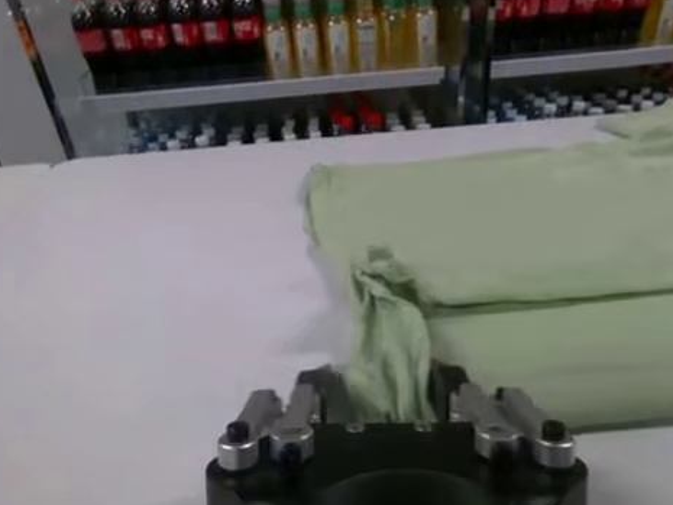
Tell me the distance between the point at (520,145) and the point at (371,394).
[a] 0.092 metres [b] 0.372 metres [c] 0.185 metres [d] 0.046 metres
[b] 0.372 metres

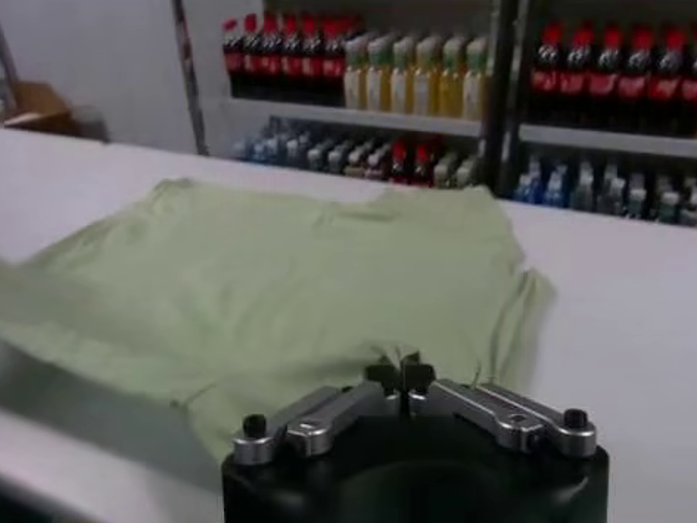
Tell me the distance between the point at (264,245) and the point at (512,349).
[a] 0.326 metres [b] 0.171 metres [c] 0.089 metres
[a] 0.326 metres

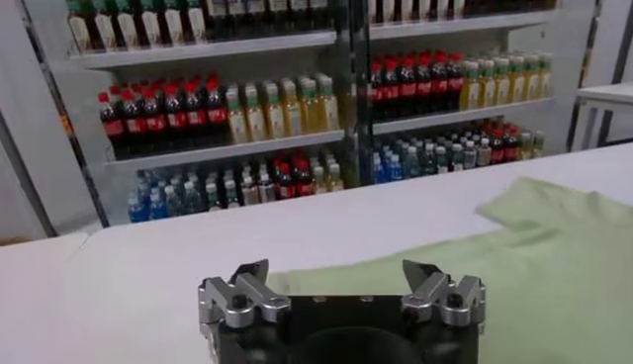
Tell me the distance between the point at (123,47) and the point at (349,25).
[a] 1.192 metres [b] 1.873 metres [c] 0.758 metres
[c] 0.758 metres

